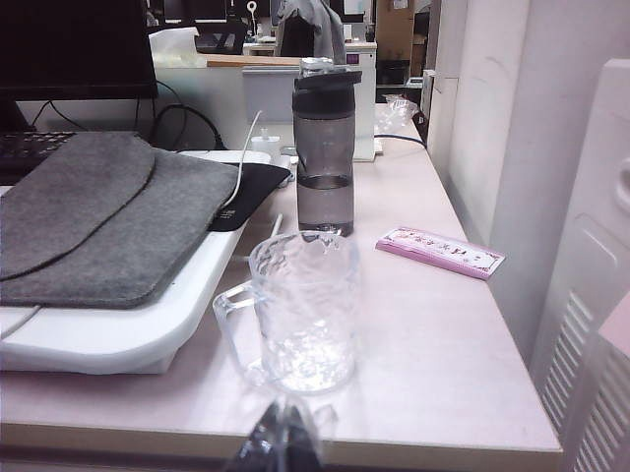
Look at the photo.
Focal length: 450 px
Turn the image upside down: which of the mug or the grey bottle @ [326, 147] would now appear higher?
The mug

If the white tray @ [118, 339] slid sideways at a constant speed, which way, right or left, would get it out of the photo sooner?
Left

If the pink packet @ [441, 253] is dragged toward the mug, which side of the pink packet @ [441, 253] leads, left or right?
Left

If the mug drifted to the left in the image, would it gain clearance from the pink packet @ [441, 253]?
Yes

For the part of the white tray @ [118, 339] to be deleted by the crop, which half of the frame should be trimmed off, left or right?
Left

